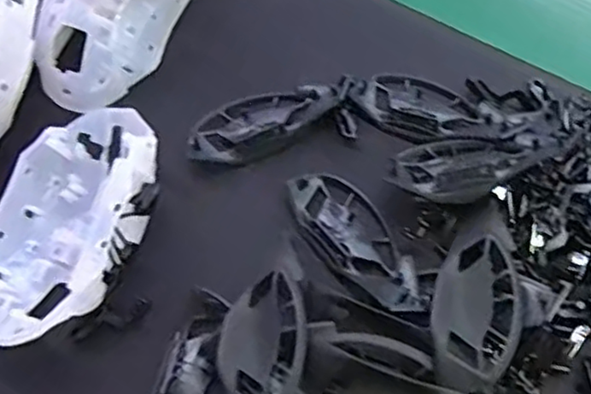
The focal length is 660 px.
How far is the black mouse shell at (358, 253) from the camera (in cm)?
30.3
